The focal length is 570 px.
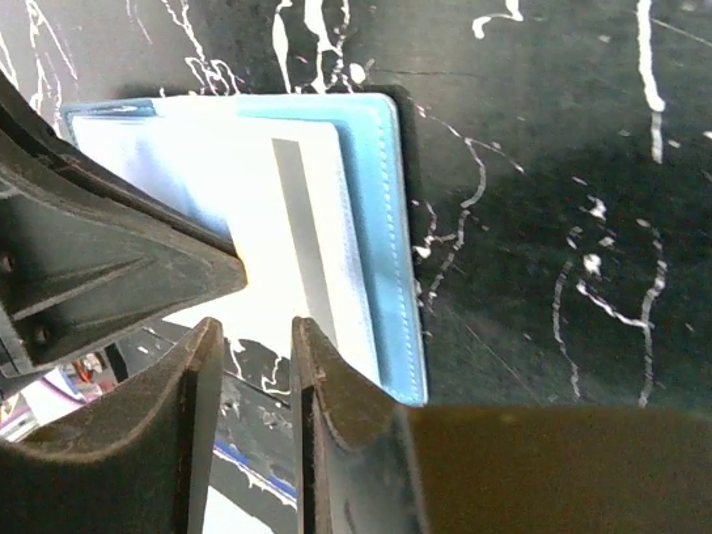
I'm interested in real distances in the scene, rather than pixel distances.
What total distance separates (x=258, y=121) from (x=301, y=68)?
0.066ft

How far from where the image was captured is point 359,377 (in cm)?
10.0

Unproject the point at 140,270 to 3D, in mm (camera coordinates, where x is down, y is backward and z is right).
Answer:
(1, -182, -72)

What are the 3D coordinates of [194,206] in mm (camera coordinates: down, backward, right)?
(-23, -205, -60)

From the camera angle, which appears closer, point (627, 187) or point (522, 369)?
point (627, 187)

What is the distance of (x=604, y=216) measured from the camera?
12.8cm

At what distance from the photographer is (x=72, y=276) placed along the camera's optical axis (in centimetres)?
17.3

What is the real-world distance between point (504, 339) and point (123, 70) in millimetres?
168

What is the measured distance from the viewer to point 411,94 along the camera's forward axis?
14.1 cm

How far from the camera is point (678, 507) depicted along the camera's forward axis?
0.107ft

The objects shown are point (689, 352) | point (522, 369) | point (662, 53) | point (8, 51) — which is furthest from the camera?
point (8, 51)

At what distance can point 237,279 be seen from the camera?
19.6 cm

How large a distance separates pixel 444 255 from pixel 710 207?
0.062 metres

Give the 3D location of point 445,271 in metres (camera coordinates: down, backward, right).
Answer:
(0.001, -0.162, 0.024)

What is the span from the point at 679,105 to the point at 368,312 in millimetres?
100

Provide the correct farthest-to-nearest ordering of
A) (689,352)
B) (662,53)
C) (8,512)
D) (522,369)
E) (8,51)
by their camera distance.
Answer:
(8,51)
(522,369)
(689,352)
(662,53)
(8,512)

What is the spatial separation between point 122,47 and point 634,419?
0.217 metres

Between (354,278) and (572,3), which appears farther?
(354,278)

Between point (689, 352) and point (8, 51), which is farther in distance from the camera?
point (8, 51)

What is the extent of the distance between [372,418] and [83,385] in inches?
16.69

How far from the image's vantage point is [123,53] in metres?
0.203

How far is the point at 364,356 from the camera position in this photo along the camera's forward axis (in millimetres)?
193

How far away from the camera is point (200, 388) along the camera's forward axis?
4.37 inches
